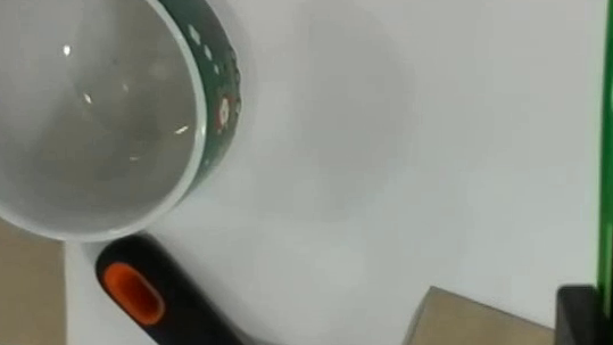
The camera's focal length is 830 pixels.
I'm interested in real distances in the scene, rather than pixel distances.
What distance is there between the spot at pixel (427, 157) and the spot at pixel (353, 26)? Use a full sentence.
Measured point to point, the spot at pixel (427, 157) and the spot at pixel (353, 26) are 72 millimeters apart.
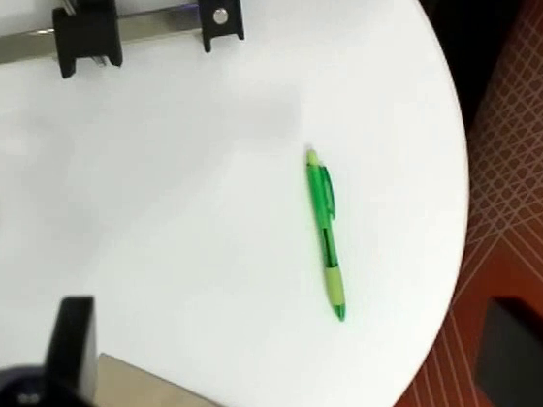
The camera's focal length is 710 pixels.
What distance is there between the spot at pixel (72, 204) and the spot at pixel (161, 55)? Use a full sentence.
Measured point to point, the spot at pixel (72, 204) and the spot at pixel (161, 55) are 127 millimeters apart.
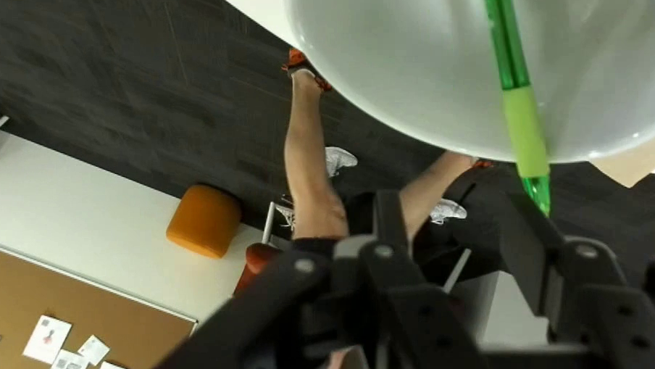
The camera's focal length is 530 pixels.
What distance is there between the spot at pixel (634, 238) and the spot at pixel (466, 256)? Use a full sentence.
Measured point to point, the spot at pixel (634, 238) and the spot at pixel (466, 256) are 1304 millimeters apart.
